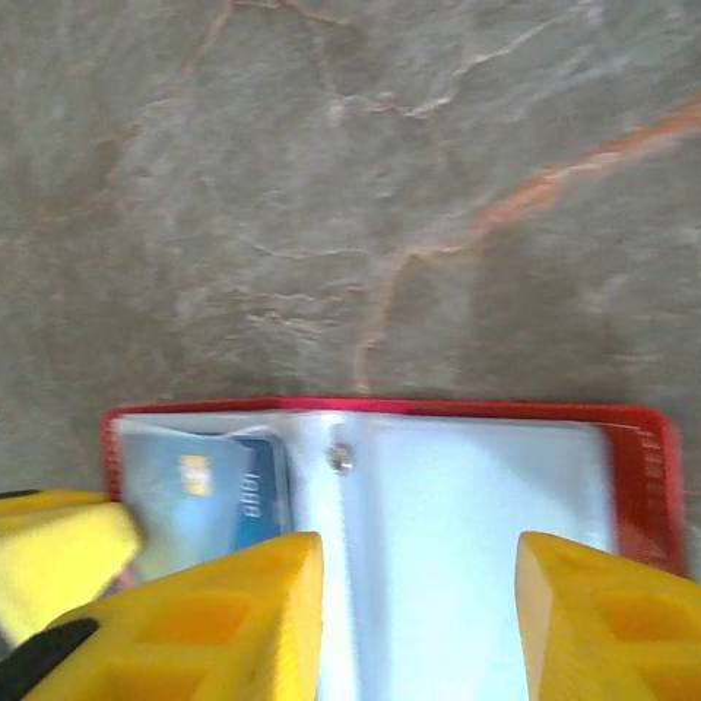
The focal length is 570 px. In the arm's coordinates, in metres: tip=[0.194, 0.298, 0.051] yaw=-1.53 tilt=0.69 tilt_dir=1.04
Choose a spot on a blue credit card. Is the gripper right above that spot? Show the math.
Blue credit card: pixel (205, 495)
Where the gripper would land: (504, 505)
Offset right in the image: about -0.083 m
Offset up in the image: about -0.011 m
Image right, in the arm's axes = (cos(yaw), sin(yaw)) = (cos(-1.53), sin(-1.53)) = (0.041, -0.999)
Image up, in the arm's axes = (-sin(yaw), cos(yaw)) = (0.999, 0.041)
Move = offset right * image right + offset up * image up = -0.083 * (0.041, -0.999) + (-0.011) * (0.999, 0.041) = (-0.014, 0.082) m
Target = tip + move = (0.194, 0.298) + (-0.014, 0.082) = (0.180, 0.380) m
Distance to move = sqrt((-0.014)^2 + 0.082^2) = 0.083 m
Lined up (within 0.02 m)? 0.083 >= 0.02, so no
